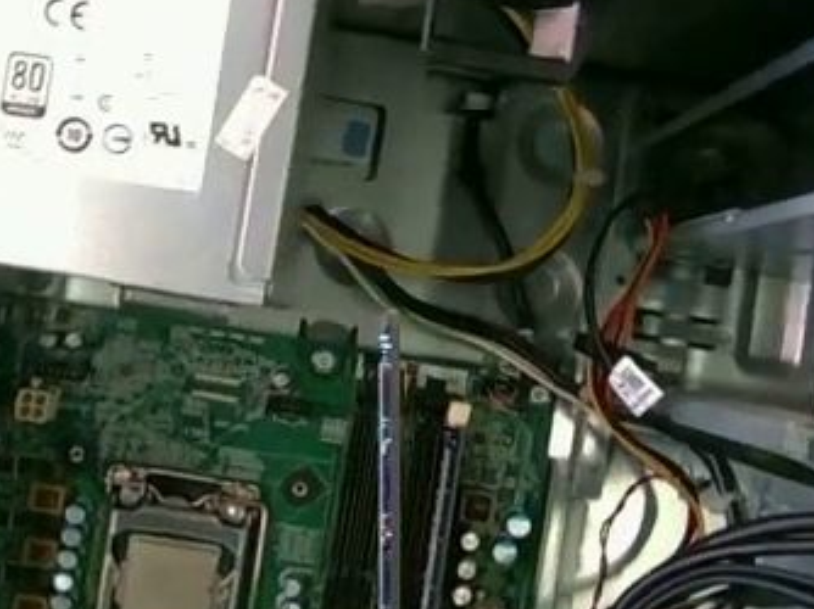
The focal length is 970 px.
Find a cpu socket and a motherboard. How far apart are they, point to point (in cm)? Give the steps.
Cpu socket: at (184, 534), depth ≈ 31.5 cm
Motherboard: at (108, 517), depth ≈ 31.8 cm
Gap in the image plane ≈ 2.6 cm
Depth gap = 31.8 - 31.5 = 0.3 cm
Straight-line distance = sqrt(gap in the image plane^2 + depth gap^2) = sqrt(2.6^2 + 0.3^2) = 2.6 cm
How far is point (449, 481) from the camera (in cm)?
30.8
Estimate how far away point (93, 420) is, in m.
0.32
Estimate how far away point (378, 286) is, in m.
0.31
